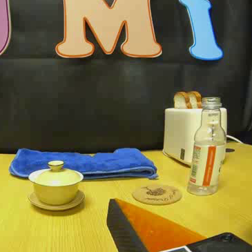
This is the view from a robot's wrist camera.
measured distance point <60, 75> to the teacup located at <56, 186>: 42.0 centimeters
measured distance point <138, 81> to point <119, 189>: 38.5 centimeters
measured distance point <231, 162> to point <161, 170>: 21.6 centimeters
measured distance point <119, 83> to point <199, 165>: 38.7 centimeters
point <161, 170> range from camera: 53.8 centimeters
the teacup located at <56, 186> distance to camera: 28.2 centimeters
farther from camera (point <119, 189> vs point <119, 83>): point <119, 83>
